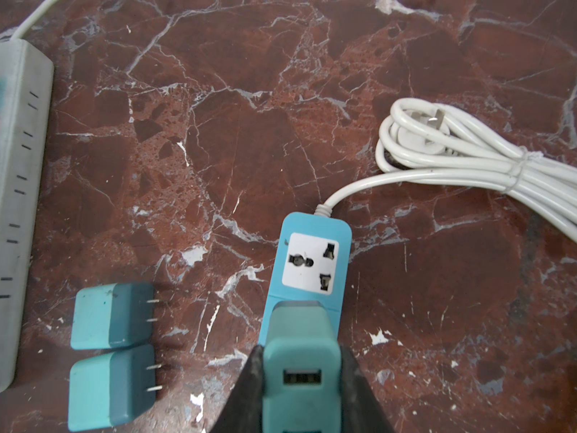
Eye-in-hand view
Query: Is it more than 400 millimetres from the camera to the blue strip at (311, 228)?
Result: No
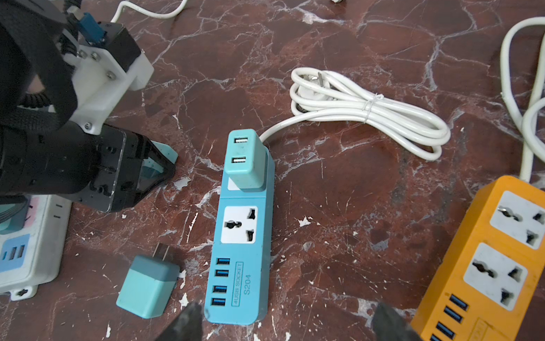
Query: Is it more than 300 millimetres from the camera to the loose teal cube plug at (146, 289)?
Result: No
